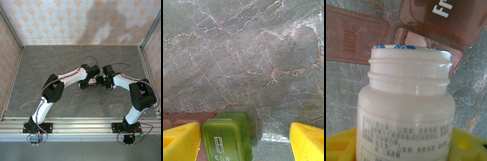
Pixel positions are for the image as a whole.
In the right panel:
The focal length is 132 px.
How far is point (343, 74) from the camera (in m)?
0.123
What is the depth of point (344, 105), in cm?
14.7
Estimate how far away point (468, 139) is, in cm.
6.6
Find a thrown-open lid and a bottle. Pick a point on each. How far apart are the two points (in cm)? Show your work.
Thrown-open lid: pixel (343, 37), depth ≈ 6.5 cm
Bottle: pixel (406, 107), depth ≈ 5.0 cm
Gap in the image plane ≈ 4.4 cm
Depth gap = 6.5 - 5.0 = 1.5 cm
Total distance = sqrt(gap in the image plane^2 + depth gap^2) = sqrt(4.4^2 + 1.5^2) = 4.6 cm
